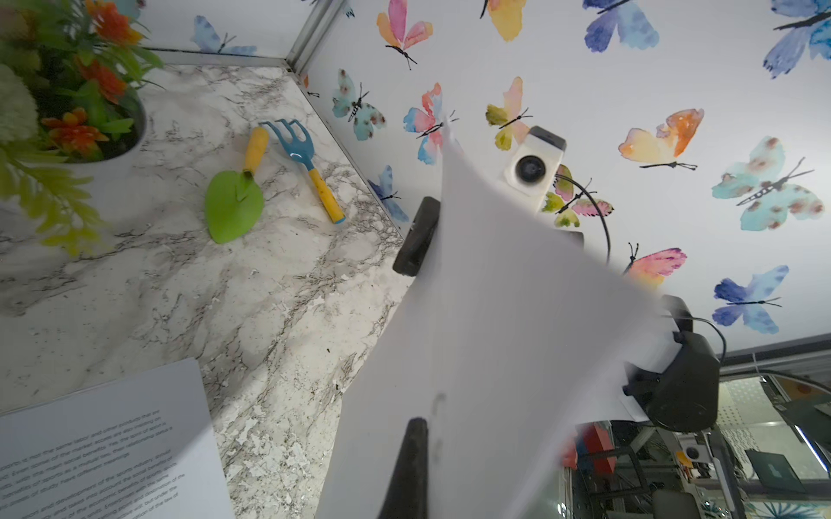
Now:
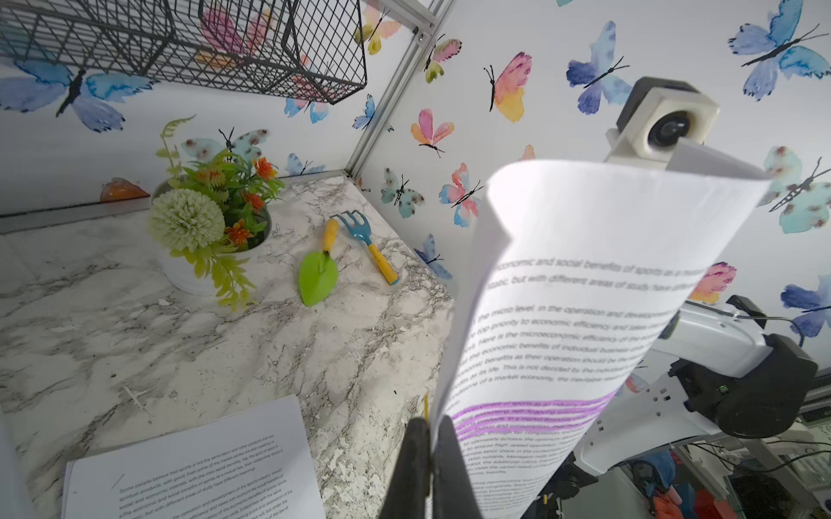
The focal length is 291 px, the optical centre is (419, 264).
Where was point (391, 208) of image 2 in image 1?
[344, 124]
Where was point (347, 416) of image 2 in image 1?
[265, 380]
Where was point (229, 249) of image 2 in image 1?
[52, 158]
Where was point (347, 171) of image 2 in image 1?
[288, 63]
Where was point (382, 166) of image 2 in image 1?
[336, 65]
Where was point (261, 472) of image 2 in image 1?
[139, 457]
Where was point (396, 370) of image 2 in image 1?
[332, 326]
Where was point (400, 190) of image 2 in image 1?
[357, 103]
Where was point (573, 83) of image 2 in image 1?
[586, 4]
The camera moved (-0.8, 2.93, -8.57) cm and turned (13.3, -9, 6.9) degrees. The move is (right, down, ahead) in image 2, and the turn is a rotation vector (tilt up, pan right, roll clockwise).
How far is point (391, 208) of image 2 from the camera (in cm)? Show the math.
In image 1: (344, 124)
Lens distortion: small
With the camera's turn undone = (344, 124) rotated by (-13.3, 9, -6.9) degrees = (384, 209)
Disparity in x = 384 - 391 = -7 px, too small to triangulate
Estimated depth ≈ 89.1 cm
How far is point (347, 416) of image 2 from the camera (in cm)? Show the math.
In image 1: (265, 380)
Lens distortion: small, but non-square pixels can throw off triangulation
Estimated depth ≈ 44.6 cm
